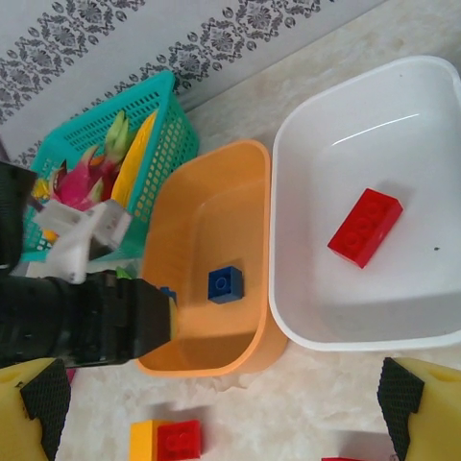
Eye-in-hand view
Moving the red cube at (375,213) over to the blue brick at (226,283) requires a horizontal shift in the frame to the left.
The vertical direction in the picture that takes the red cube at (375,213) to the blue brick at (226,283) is down.
